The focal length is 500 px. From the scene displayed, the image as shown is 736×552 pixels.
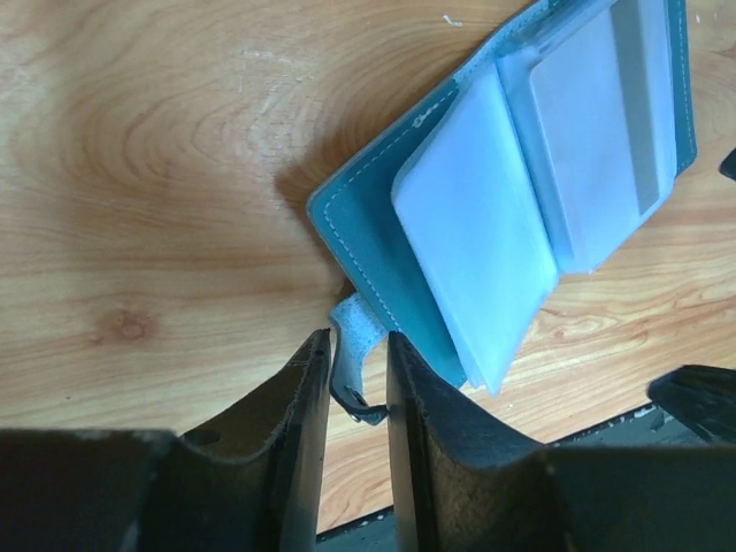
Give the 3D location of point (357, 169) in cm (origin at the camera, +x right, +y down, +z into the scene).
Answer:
(-0.3, -2.9, 13.6)

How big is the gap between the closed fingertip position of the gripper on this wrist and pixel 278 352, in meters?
0.030

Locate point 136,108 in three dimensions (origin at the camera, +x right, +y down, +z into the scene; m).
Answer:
(-0.054, -0.039, 0.115)

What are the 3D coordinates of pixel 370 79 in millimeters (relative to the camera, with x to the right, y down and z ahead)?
(1, -55, 139)

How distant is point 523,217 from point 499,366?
0.173 feet

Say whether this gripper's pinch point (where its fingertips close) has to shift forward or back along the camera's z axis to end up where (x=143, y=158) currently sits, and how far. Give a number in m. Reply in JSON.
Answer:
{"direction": "back", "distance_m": 0.029}

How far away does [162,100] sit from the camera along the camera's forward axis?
0.383 ft

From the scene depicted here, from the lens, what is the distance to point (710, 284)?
289 millimetres

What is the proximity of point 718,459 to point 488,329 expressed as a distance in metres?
0.136

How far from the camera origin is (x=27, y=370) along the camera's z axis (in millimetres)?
127

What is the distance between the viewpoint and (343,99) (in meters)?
0.138

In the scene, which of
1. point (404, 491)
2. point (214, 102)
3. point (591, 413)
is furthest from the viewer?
point (591, 413)

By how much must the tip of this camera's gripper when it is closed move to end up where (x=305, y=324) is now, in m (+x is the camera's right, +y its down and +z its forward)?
(-0.017, -0.003, 0.014)

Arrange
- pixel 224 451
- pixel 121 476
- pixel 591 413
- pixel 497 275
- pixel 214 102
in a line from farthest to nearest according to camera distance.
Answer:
pixel 591 413 → pixel 497 275 → pixel 214 102 → pixel 224 451 → pixel 121 476

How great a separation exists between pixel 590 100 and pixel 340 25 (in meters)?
0.086

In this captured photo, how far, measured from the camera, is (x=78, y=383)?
0.134 metres

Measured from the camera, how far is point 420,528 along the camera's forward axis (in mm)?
72

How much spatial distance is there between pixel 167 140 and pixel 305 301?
0.208ft

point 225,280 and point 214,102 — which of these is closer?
point 214,102

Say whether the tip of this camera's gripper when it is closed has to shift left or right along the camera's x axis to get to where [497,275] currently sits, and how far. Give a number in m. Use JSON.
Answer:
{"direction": "right", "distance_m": 0.046}

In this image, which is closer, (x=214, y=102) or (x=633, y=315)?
(x=214, y=102)

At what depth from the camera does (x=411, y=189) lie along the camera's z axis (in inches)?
5.08

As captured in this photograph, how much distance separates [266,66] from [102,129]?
42 millimetres

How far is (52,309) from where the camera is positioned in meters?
0.124

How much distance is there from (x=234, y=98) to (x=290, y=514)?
98 millimetres

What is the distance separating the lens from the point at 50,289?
0.398 feet

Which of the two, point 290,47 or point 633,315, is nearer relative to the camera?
point 290,47
